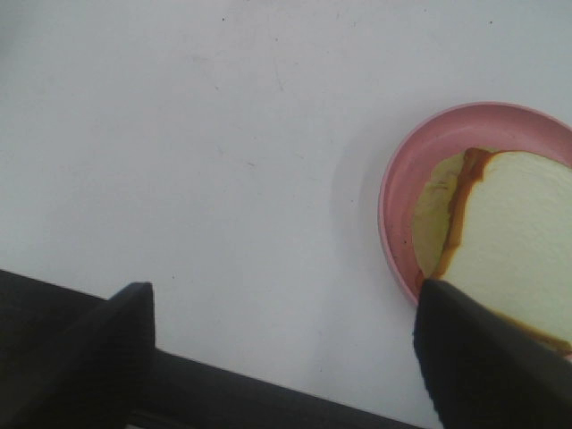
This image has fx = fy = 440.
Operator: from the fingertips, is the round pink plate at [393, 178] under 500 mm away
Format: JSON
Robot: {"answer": true}
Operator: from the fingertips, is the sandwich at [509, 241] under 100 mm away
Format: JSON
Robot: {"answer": false}
